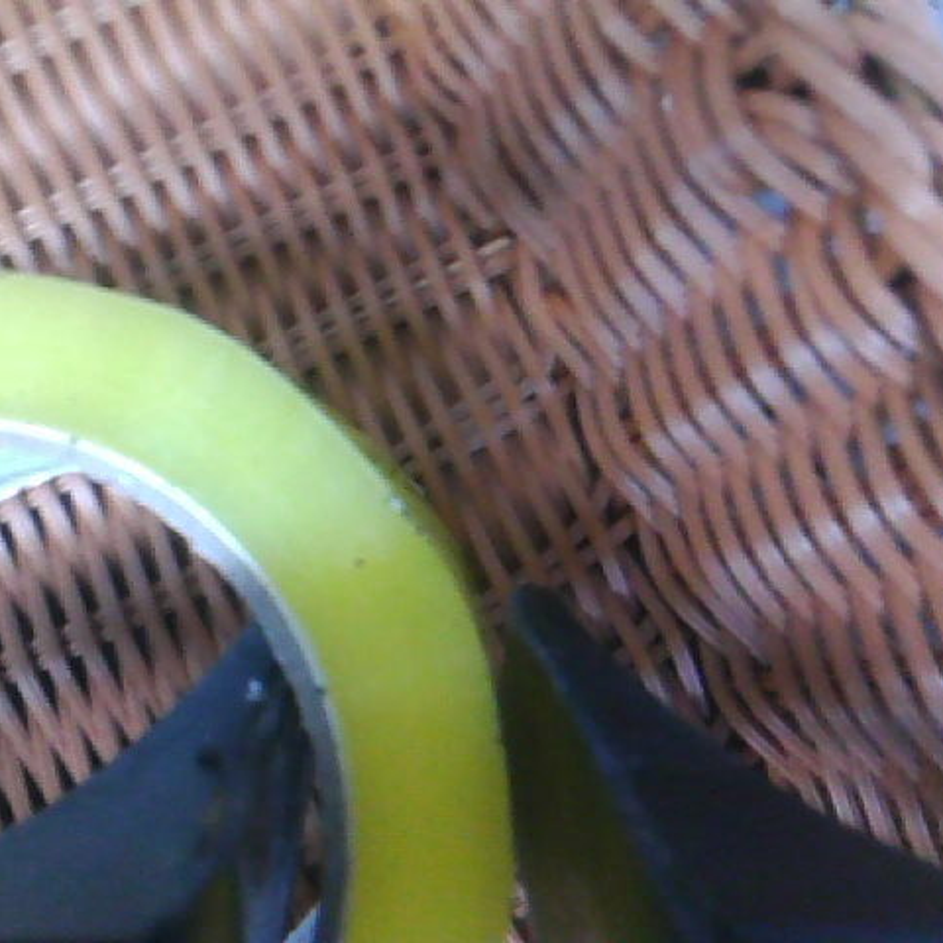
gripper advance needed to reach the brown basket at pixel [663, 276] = 0.9 in
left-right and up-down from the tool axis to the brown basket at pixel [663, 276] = right by 1.3 in, then up by 1.9 in
